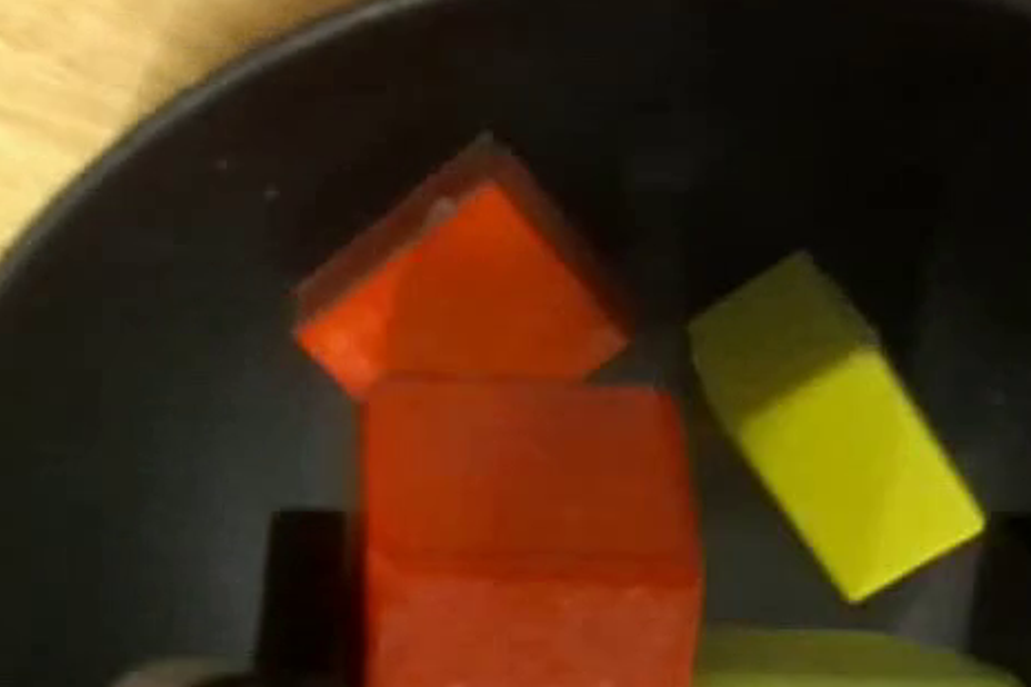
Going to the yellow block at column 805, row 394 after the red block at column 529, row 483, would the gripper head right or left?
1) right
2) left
1
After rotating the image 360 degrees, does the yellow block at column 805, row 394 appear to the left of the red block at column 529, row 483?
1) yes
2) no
2
